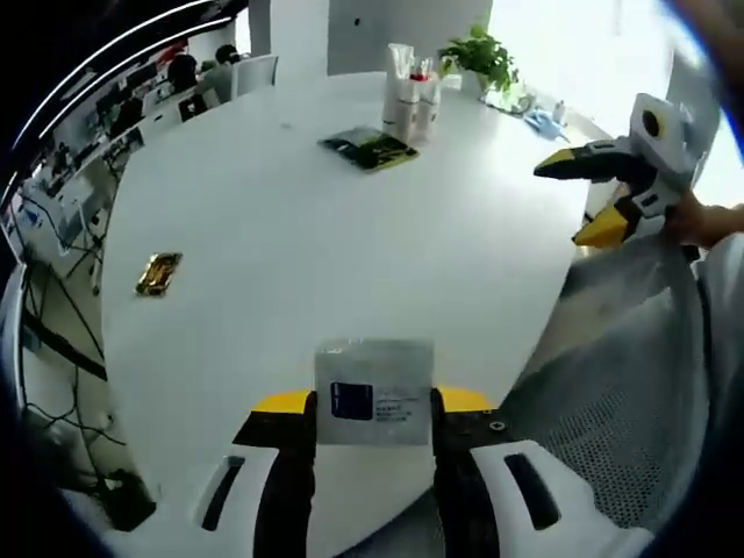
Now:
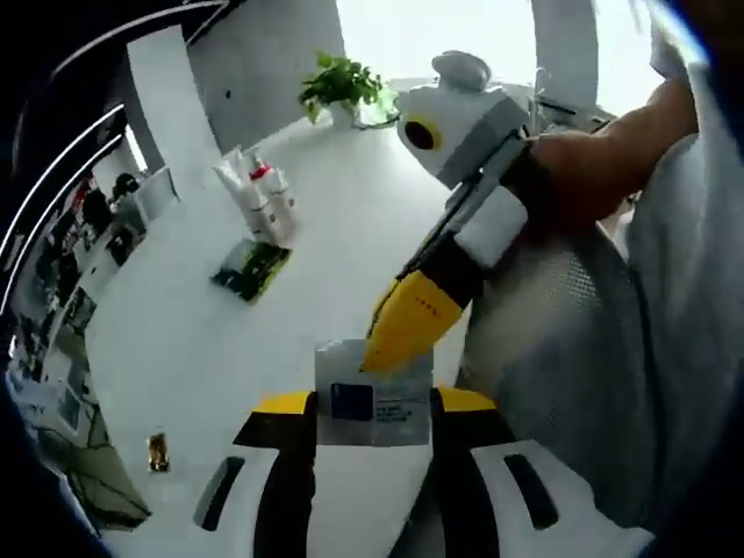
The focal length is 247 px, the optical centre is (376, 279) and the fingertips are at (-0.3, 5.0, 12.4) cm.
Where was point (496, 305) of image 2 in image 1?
[592, 283]
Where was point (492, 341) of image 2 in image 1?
[574, 316]
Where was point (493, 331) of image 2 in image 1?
[578, 307]
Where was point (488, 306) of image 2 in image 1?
[586, 281]
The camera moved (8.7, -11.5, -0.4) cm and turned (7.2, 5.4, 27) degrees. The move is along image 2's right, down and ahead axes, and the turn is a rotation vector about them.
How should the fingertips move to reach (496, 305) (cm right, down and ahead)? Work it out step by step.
In image 1: (592, 283)
Lens distortion: too large to triangulate
Estimated depth ≈ 26.1 cm
Right of the camera ≈ 13.9 cm
Down from the camera ≈ 3.0 cm
Offset = (right, down, depth) - fingertips = (13.9, 3.0, 26.1) - (-0.3, 5.0, 12.4) = (14.2, -2.0, 13.7) cm
If I closed now, would that point be between the fingertips? no
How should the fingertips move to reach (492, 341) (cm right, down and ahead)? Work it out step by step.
In image 1: (574, 316)
Lens distortion: too large to triangulate
Estimated depth ≈ 24.1 cm
Right of the camera ≈ 12.6 cm
Down from the camera ≈ 6.7 cm
Offset = (right, down, depth) - fingertips = (12.6, 6.7, 24.1) - (-0.3, 5.0, 12.4) = (12.9, 1.7, 11.7) cm
If I closed now, would that point be between the fingertips? no
